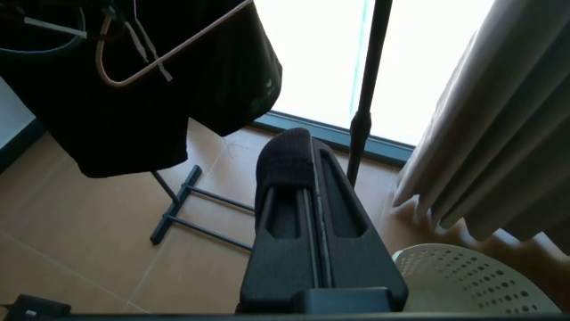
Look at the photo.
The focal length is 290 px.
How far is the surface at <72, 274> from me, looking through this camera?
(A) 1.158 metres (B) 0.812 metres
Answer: A
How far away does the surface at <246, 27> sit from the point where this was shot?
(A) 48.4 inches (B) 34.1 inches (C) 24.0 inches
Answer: C
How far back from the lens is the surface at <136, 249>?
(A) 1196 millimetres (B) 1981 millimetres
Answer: A
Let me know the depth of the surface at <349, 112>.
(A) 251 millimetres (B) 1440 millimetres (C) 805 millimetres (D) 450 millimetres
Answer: B
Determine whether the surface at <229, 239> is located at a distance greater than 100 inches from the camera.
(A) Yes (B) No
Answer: B
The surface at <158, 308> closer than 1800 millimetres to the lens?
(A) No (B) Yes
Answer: B
